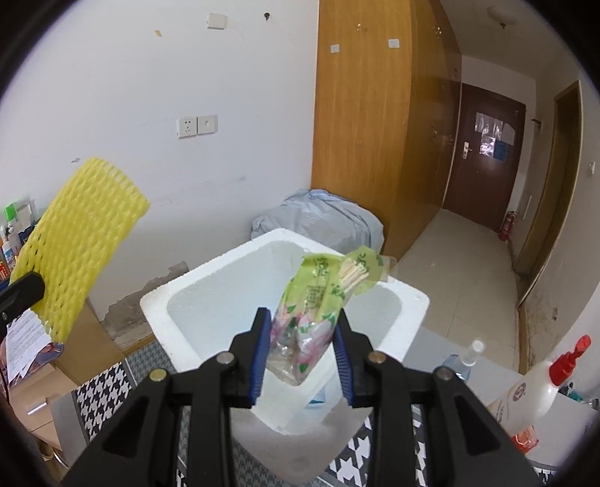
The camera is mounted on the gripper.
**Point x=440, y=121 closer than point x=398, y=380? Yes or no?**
no

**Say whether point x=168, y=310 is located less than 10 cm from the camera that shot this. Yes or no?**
no

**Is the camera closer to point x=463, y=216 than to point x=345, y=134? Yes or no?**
no

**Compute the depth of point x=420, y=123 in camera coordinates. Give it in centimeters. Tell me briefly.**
Roughly 105.4 cm from the viewpoint.

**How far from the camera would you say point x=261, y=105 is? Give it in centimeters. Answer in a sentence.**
Its depth is about 95.2 cm.

